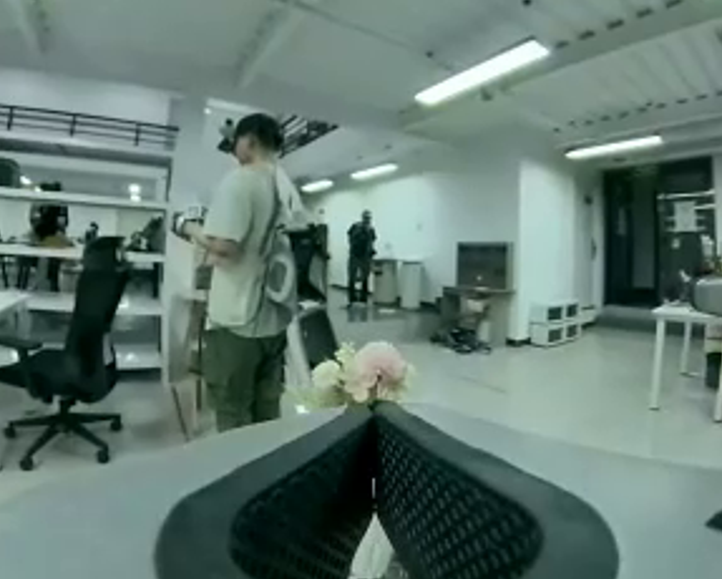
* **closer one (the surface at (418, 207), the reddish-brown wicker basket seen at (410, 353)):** reddish-brown wicker basket not visible
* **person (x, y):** (247, 303)
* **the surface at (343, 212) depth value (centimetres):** 596
